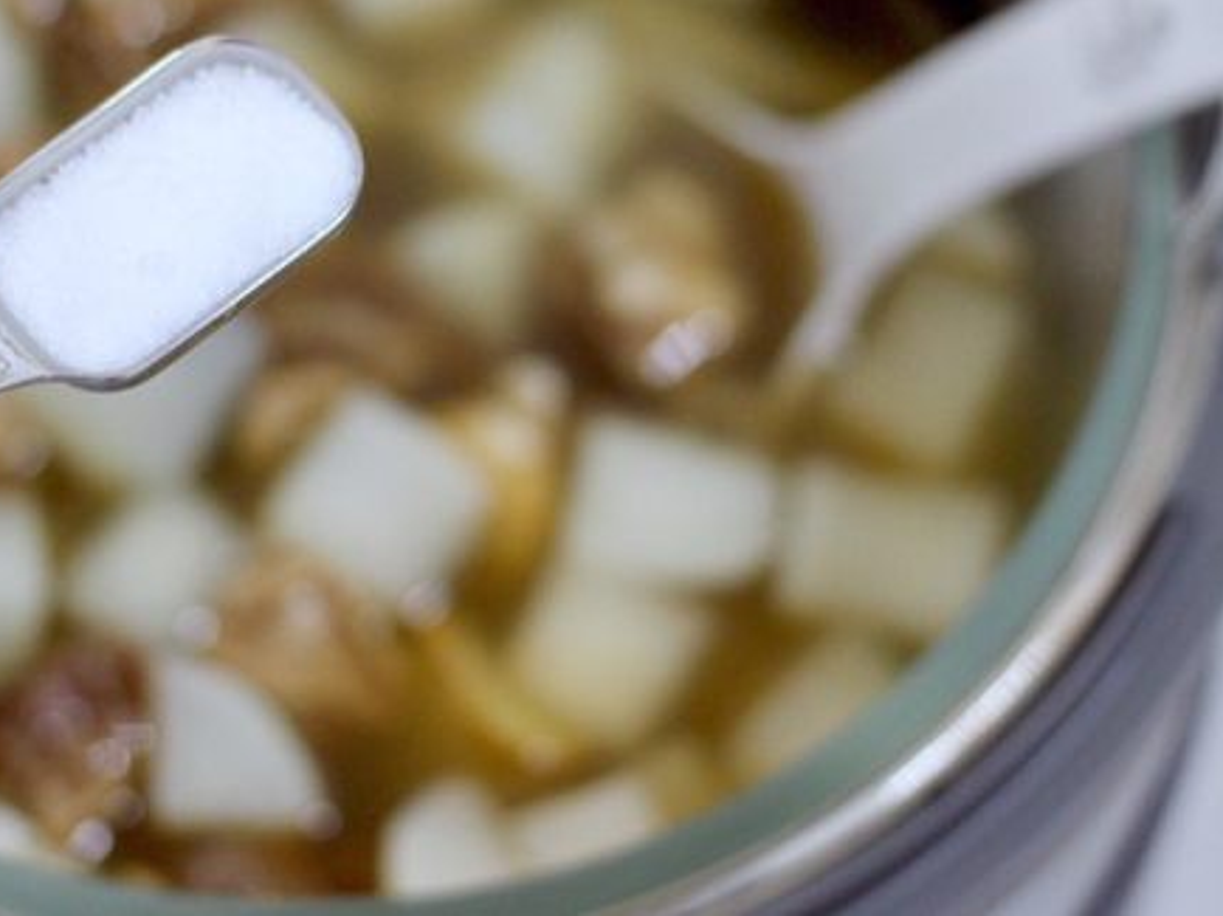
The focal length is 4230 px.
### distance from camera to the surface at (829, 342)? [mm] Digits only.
564

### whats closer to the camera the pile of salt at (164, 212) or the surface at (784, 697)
pile of salt at (164, 212)

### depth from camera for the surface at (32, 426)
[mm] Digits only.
563

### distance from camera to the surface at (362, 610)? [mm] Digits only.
548

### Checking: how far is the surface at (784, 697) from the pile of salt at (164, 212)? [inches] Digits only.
5.7

